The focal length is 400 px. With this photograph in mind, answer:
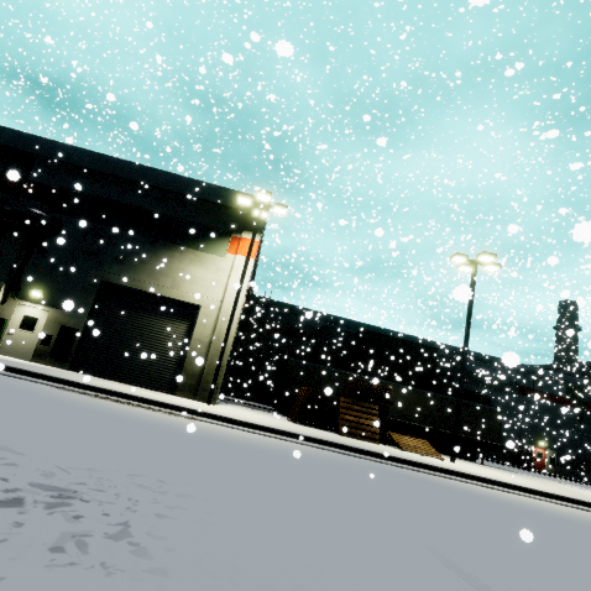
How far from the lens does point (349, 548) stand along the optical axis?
3676 millimetres

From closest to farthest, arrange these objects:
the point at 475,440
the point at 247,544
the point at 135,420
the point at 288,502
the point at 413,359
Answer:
1. the point at 247,544
2. the point at 288,502
3. the point at 135,420
4. the point at 475,440
5. the point at 413,359

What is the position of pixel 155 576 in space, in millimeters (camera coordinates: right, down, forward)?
(-837, 1674, 2323)

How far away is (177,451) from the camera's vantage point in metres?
6.32

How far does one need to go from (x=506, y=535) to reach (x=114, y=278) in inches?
727

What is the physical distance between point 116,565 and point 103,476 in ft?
6.23

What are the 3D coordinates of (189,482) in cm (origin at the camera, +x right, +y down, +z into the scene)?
(-125, 222, 463)

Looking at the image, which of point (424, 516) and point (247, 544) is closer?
point (247, 544)

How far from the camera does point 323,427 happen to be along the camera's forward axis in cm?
1865

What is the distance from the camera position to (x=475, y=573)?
3917 millimetres

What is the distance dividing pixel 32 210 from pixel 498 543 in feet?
69.9

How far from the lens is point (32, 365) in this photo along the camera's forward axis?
15.0 meters

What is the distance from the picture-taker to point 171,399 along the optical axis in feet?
47.1

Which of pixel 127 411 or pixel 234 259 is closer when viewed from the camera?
pixel 127 411

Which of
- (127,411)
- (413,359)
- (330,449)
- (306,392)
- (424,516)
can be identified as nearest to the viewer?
(424,516)

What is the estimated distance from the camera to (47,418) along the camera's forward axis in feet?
21.2

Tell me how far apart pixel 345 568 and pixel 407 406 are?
25279 millimetres

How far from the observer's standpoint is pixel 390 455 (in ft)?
43.1

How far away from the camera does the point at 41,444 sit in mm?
4696

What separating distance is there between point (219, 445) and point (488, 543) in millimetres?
4986

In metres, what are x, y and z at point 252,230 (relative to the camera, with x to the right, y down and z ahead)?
(-2.28, -3.38, 20.74)

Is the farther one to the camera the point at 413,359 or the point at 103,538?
the point at 413,359

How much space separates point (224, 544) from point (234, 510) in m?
0.98
